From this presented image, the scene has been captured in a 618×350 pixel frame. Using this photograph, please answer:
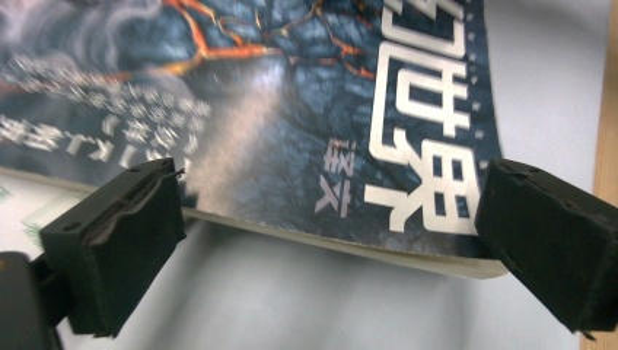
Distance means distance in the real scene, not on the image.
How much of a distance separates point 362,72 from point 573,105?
5.57 inches

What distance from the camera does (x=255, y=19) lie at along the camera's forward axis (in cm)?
12.7

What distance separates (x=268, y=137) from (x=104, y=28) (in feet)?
0.238

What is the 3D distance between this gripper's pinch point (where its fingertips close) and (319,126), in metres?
0.025

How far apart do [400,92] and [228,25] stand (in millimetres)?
73

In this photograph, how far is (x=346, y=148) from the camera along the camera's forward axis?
0.371 feet

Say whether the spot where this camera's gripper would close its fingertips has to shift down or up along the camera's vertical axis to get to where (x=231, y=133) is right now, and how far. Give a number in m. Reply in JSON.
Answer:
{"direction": "up", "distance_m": 0.020}

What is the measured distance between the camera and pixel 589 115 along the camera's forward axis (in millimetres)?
180

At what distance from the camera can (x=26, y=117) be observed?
0.317ft

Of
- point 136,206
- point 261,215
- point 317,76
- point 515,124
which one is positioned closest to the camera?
point 136,206

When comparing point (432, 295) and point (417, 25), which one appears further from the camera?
point (417, 25)

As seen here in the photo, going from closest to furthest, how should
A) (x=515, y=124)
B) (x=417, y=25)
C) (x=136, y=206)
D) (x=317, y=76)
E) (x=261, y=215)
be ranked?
(x=136, y=206)
(x=261, y=215)
(x=317, y=76)
(x=417, y=25)
(x=515, y=124)

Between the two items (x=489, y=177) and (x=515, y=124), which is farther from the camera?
(x=515, y=124)

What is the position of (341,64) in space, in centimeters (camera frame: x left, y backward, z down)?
(-1.4, -12.7, -4.4)

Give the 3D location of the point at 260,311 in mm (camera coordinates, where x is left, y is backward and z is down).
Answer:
(16, -110, 48)

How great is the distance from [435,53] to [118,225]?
0.138 metres

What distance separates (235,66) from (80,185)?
64 mm

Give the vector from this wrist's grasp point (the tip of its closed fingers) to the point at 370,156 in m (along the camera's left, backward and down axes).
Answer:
(-0.012, -0.001, -0.013)

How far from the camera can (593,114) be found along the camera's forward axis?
0.593 feet

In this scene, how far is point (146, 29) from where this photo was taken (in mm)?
116

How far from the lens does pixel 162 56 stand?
0.371 feet

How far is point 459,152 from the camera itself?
12.1 centimetres

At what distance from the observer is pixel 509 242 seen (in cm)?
8.0

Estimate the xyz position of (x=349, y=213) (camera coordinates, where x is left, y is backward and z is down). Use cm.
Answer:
(-1.4, -10.4, 1.3)

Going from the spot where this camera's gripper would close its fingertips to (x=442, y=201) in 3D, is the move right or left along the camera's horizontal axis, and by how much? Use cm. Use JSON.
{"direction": "right", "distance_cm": 3.7}

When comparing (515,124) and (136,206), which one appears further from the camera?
(515,124)

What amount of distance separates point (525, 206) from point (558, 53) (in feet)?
0.596
